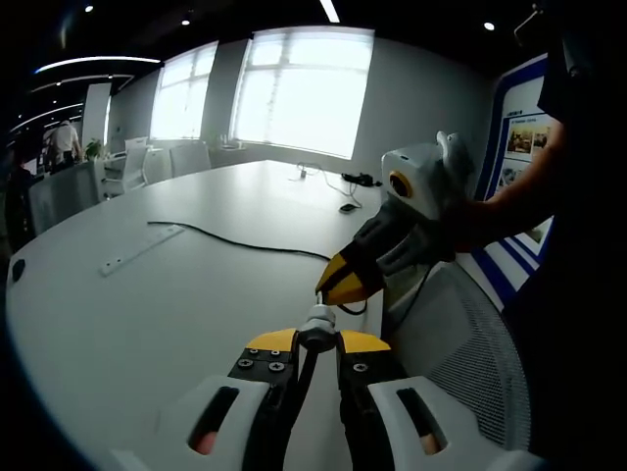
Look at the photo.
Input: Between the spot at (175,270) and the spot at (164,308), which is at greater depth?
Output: The spot at (175,270).
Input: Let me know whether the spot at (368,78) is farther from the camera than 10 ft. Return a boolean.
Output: False
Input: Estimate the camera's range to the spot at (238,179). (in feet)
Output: 3.8 ft.
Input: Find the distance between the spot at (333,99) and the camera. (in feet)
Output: 6.6 ft.
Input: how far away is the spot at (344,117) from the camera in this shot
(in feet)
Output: 6.7 ft.
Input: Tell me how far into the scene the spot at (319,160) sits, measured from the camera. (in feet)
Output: 7.5 ft.
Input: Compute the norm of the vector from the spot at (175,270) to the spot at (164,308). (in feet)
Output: 0.4 ft.
